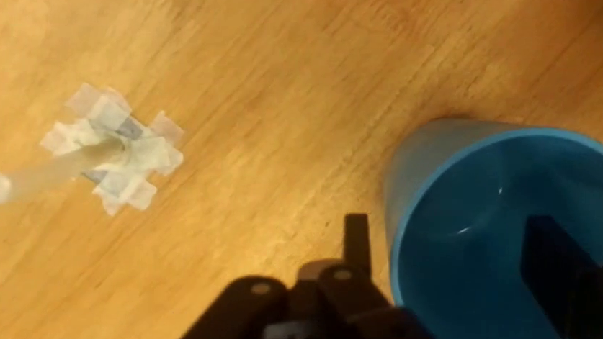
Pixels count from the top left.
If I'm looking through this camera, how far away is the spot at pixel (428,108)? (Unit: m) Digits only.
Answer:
0.220
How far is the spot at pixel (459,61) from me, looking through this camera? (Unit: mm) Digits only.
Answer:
215
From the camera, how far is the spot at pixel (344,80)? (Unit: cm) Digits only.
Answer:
21.7
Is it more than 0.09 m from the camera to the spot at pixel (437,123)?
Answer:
yes
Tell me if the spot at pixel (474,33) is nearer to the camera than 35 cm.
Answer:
yes
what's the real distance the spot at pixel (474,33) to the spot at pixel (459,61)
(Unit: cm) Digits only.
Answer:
1.3
